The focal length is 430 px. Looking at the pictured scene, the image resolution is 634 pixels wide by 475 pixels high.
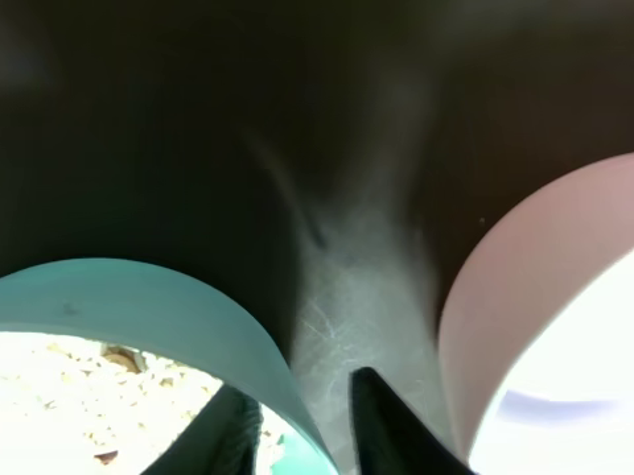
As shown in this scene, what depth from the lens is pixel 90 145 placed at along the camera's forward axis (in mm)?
96

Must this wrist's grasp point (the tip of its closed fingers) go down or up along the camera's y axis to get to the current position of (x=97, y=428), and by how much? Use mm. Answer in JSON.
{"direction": "down", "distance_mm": 18}

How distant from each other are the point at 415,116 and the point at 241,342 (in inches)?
2.64

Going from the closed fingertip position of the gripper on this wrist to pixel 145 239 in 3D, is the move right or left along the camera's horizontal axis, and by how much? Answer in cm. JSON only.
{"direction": "left", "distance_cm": 3.9}

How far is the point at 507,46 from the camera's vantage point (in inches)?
3.97

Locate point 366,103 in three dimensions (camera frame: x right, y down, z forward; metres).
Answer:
(0.012, -0.032, 0.102)

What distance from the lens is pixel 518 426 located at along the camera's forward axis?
13.5 centimetres

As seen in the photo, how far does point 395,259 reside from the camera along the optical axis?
0.395 ft

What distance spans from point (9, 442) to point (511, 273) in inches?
5.34

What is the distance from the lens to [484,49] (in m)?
0.10

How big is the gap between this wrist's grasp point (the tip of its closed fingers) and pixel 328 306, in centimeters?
3.3

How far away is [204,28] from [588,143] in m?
0.10

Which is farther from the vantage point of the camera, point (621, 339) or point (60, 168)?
point (621, 339)

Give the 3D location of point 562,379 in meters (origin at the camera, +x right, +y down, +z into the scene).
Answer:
(0.079, 0.046, 0.141)

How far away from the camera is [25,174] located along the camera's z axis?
97mm

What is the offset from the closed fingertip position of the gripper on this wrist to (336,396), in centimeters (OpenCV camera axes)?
(1.1, 1.8, 4.4)

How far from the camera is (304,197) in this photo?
0.358ft

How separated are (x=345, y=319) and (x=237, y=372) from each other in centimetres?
5.2

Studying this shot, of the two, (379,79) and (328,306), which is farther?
(328,306)

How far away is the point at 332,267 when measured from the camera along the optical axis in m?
0.12

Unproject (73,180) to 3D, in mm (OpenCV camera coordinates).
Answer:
(-58, -14, 99)

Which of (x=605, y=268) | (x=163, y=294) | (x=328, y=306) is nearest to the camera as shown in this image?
(x=605, y=268)

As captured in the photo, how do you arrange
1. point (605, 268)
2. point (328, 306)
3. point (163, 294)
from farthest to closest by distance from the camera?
1. point (328, 306)
2. point (163, 294)
3. point (605, 268)

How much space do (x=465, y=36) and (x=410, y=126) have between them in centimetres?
2.3

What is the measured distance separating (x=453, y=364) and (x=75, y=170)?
0.333 feet

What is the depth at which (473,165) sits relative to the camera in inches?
4.41

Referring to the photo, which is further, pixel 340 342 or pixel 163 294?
pixel 340 342
